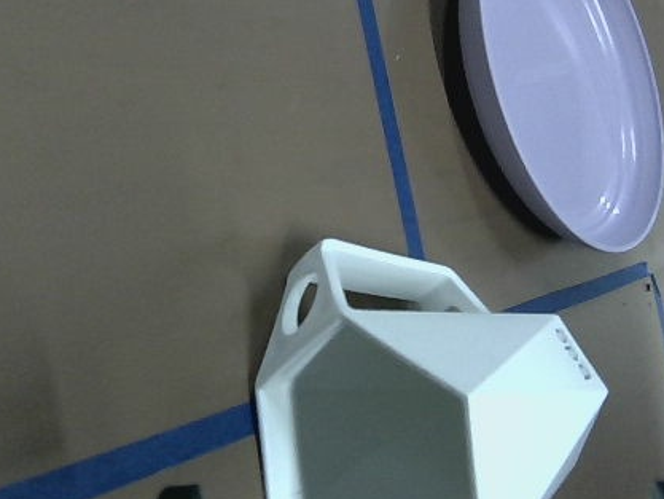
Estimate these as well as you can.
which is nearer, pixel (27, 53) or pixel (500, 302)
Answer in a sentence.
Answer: It's pixel (27, 53).
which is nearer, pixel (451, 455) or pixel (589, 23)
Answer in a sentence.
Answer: It's pixel (451, 455).
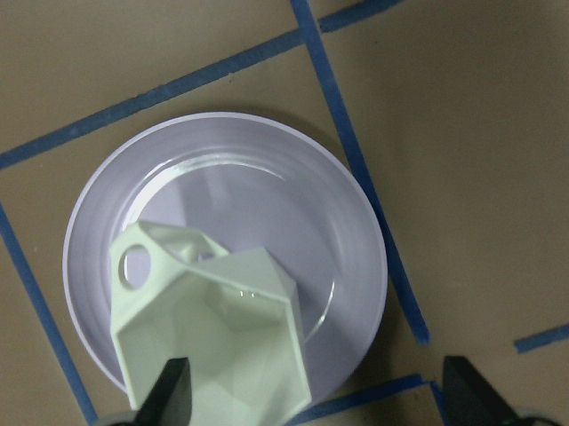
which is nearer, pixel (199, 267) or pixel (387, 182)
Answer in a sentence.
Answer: It's pixel (199, 267).
